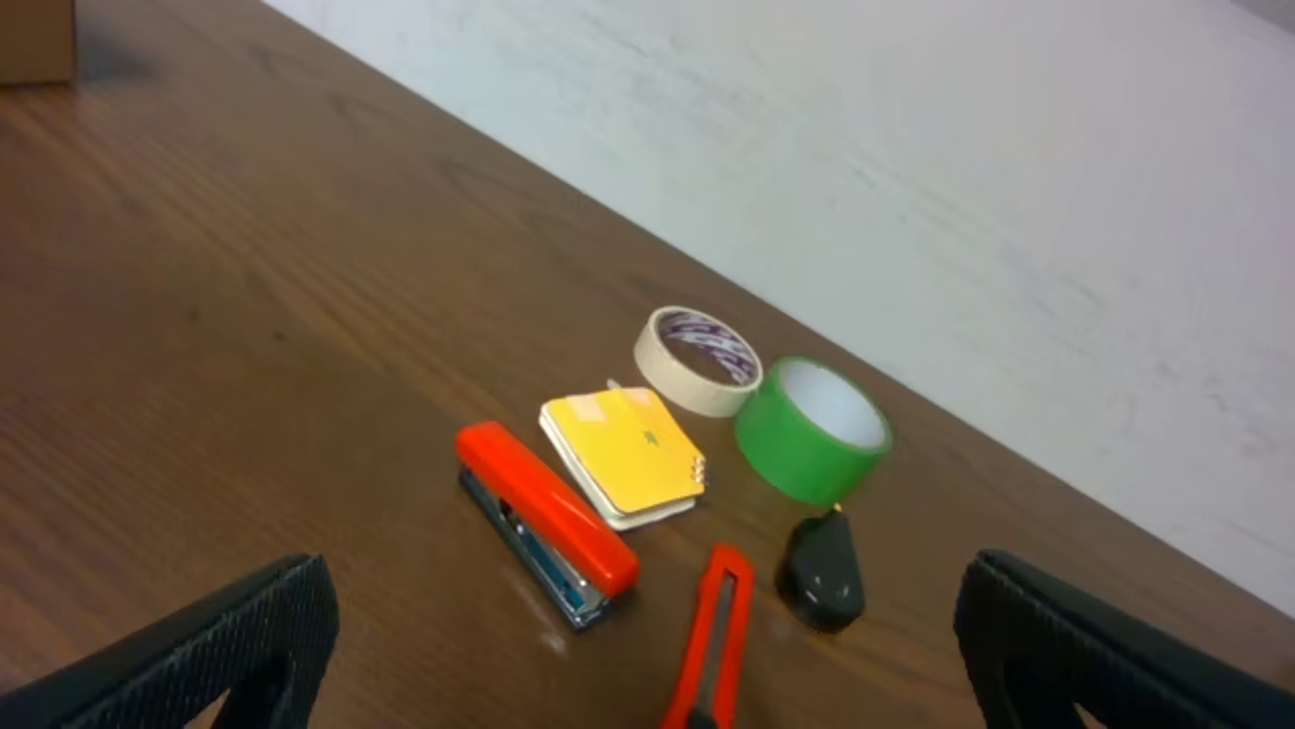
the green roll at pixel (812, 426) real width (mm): 83
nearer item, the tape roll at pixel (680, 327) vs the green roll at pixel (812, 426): green roll
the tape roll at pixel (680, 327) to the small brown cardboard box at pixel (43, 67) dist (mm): 432
